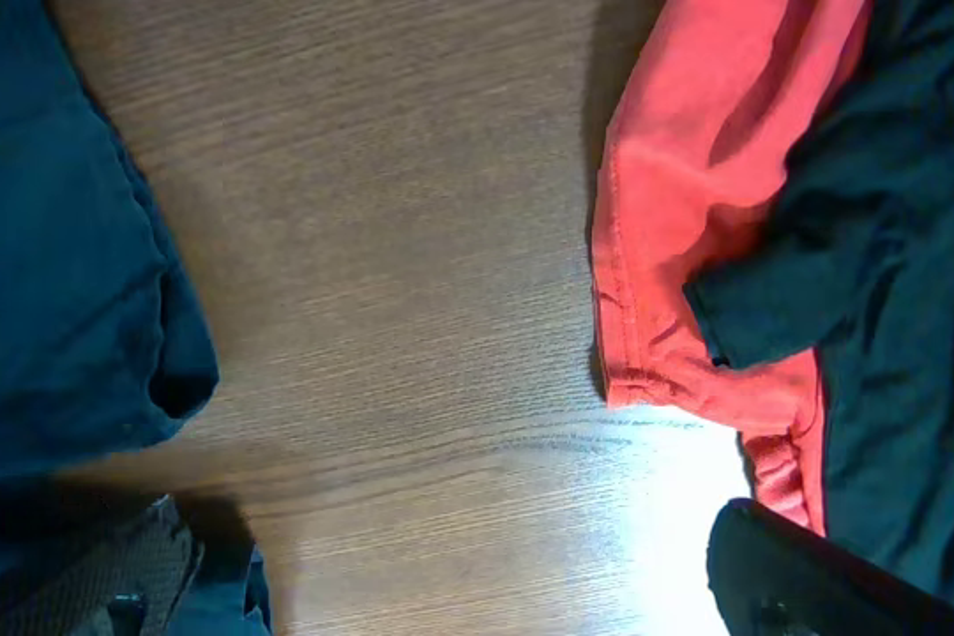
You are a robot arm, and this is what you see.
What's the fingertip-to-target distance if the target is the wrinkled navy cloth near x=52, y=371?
The fingertips are 25.0 cm from the wrinkled navy cloth near x=52, y=371.
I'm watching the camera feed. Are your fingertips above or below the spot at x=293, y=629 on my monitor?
In the image, the fingertips are above the spot at x=293, y=629.
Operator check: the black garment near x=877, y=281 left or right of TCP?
Right, as far as I can tell.
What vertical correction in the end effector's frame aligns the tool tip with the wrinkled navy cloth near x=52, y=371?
In the gripper frame, the vertical correction needed to align with the wrinkled navy cloth near x=52, y=371 is 6.2 cm down.
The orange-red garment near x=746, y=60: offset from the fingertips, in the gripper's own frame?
In the end effector's own frame, reaching the orange-red garment near x=746, y=60 takes a move of 10.4 cm right, 7.0 cm up and 14.7 cm forward.
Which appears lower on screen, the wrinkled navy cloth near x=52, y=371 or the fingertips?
In the photo, the fingertips appear lower than the wrinkled navy cloth near x=52, y=371.
